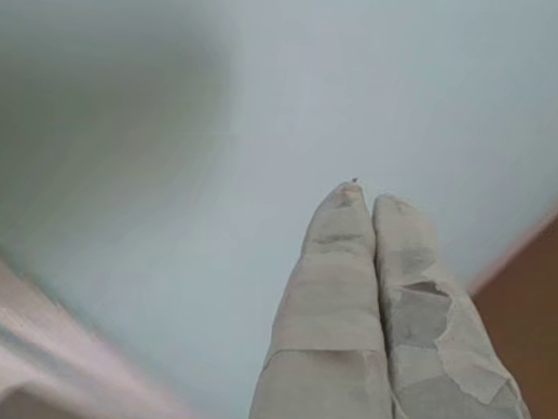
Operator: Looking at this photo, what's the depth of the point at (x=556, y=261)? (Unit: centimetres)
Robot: Roughly 104.3 centimetres from the viewpoint.
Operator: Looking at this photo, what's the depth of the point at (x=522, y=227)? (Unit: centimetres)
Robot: Roughly 90.8 centimetres from the viewpoint.
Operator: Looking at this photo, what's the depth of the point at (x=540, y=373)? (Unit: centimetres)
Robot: Roughly 96.0 centimetres from the viewpoint.
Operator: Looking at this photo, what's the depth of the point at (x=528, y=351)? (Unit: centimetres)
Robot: Roughly 97.5 centimetres from the viewpoint.
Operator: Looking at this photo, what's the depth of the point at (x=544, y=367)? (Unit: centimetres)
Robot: Roughly 96.4 centimetres from the viewpoint.
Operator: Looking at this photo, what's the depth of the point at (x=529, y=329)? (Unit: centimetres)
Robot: Roughly 99.2 centimetres from the viewpoint.
